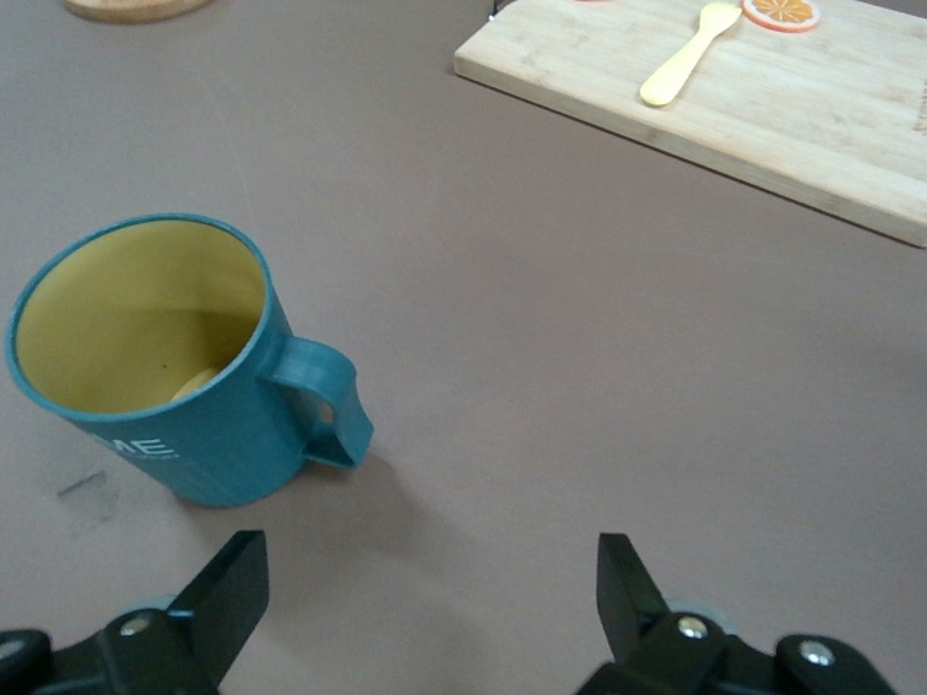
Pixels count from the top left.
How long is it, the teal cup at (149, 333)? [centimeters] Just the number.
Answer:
12.9
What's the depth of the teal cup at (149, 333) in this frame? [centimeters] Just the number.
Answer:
23.1
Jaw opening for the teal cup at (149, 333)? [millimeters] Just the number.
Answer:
82
